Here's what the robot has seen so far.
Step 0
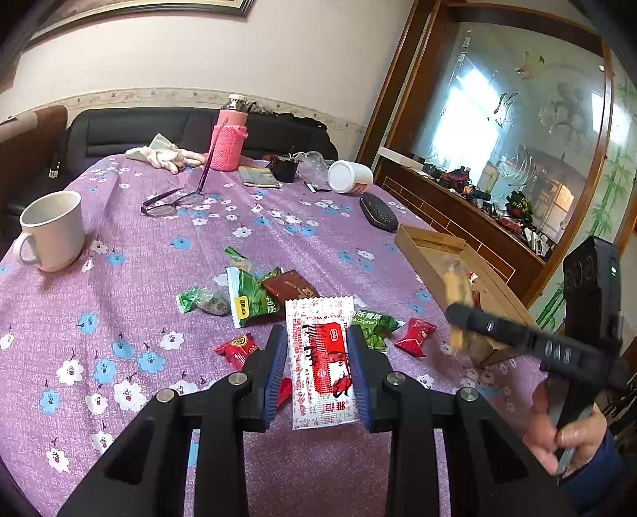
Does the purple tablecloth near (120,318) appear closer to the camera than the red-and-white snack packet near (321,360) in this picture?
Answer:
no
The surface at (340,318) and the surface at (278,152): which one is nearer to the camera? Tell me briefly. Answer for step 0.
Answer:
The surface at (340,318), by the look of it.
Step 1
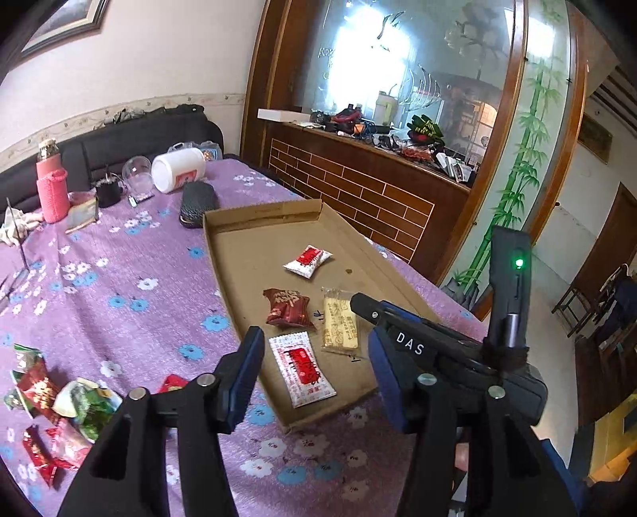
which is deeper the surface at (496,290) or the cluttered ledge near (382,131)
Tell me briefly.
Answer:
Probably the cluttered ledge near (382,131).
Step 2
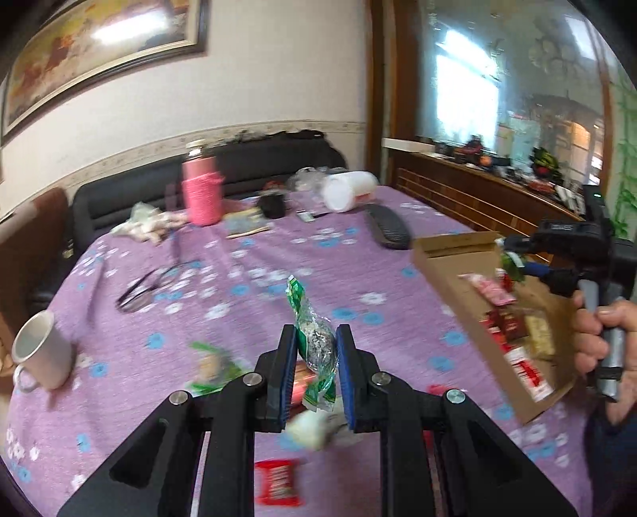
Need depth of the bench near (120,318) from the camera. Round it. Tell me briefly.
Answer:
Approximately 25cm.
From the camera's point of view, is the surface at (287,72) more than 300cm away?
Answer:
no
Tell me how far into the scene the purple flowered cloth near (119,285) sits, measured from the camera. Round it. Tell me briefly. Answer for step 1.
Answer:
Estimated at 24cm.
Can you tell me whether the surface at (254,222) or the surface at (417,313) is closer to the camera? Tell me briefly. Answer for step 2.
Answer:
The surface at (417,313) is in front.
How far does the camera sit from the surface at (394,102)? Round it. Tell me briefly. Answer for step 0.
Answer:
About 143cm.
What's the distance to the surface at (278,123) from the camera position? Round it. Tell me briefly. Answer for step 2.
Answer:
It's 146cm away.
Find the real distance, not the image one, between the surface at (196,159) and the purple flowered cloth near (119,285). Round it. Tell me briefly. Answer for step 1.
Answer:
Best guess: 35cm.
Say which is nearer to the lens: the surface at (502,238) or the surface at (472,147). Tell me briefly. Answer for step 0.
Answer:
The surface at (502,238) is closer to the camera.
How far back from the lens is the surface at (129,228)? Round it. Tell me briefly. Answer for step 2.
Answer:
The surface at (129,228) sits about 44cm away.
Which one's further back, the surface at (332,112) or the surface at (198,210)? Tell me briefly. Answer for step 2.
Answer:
Farther: the surface at (332,112)
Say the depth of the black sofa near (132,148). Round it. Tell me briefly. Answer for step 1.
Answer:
It's about 97cm away.
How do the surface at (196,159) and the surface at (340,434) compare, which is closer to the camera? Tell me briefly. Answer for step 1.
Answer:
The surface at (340,434) is in front.
